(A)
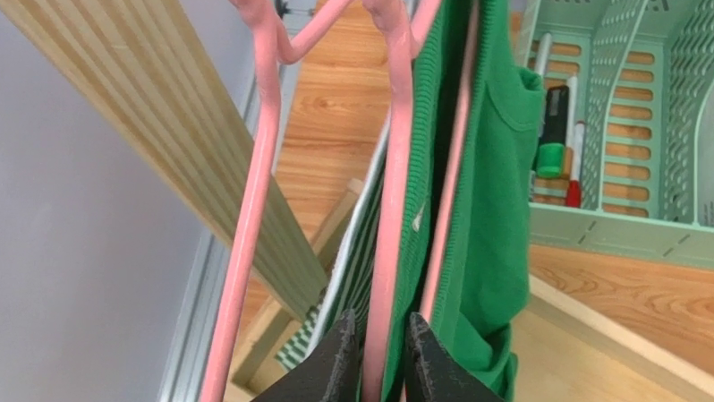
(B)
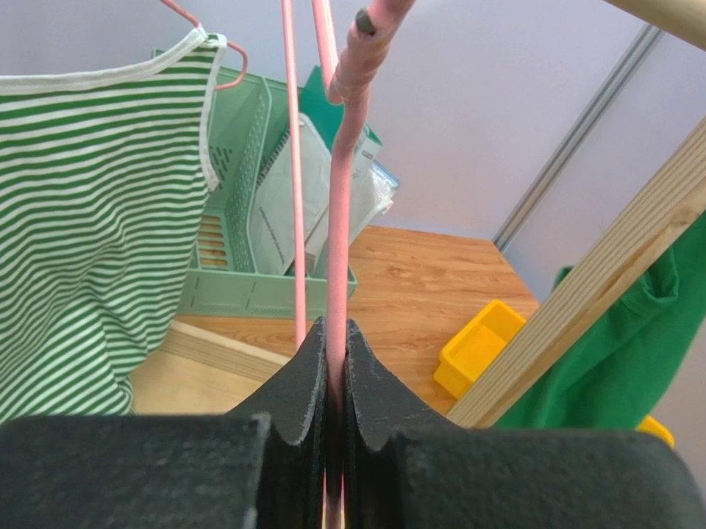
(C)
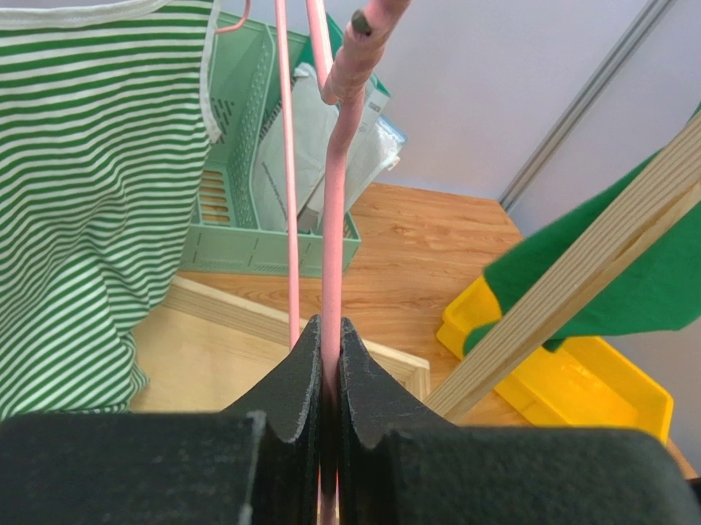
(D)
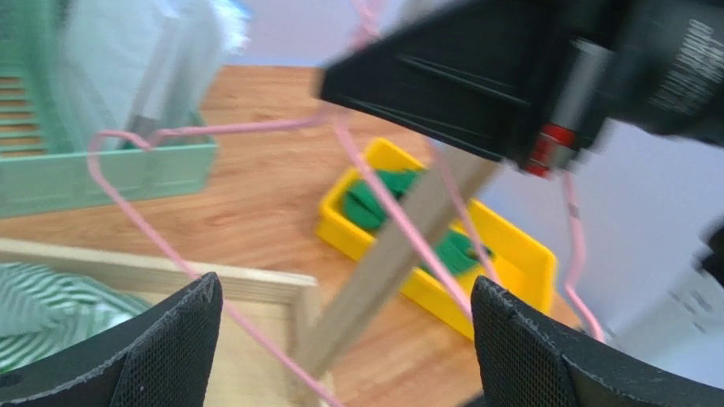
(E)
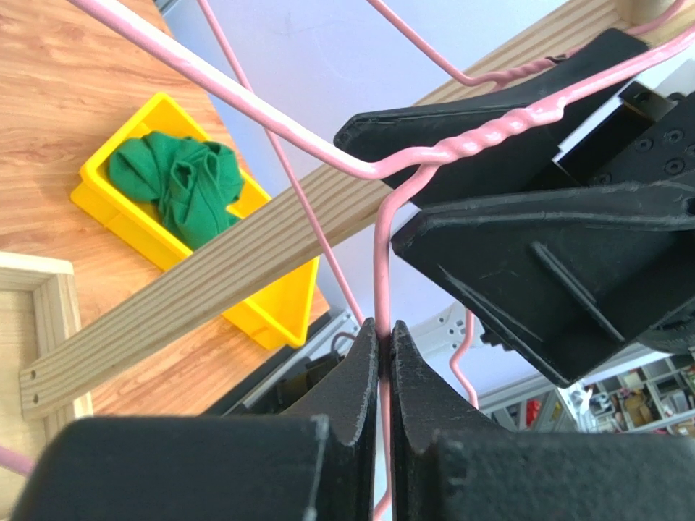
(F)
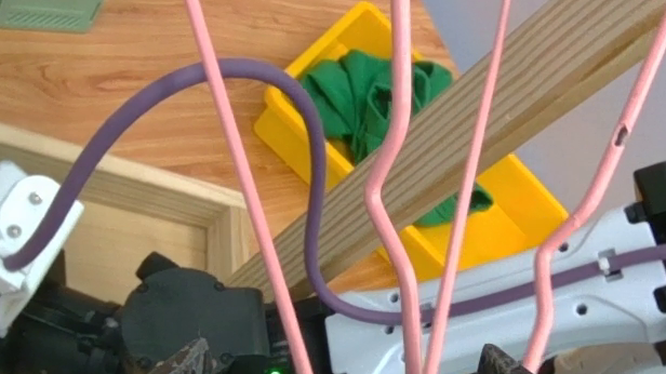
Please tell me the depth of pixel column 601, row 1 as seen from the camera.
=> around 11.4 inches
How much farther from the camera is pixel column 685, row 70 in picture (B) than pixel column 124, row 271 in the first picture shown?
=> 15.5 inches
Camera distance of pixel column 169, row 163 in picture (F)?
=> around 24.8 inches
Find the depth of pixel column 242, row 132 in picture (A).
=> around 11.6 inches
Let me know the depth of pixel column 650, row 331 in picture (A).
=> around 20.8 inches
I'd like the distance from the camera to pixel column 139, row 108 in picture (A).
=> around 8.9 inches
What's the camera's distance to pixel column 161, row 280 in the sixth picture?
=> around 12.9 inches
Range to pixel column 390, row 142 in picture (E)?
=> around 6.0 inches
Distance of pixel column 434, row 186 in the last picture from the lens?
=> around 13.9 inches
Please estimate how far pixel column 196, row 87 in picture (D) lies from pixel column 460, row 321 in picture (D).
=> around 19.1 inches
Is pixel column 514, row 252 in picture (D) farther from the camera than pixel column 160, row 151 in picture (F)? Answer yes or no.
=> yes
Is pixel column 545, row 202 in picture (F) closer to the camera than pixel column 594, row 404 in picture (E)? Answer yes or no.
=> yes
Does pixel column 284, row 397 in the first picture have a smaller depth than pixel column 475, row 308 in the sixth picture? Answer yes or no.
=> yes
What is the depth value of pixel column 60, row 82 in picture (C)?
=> around 11.6 inches
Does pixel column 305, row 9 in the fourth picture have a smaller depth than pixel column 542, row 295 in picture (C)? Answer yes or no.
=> no
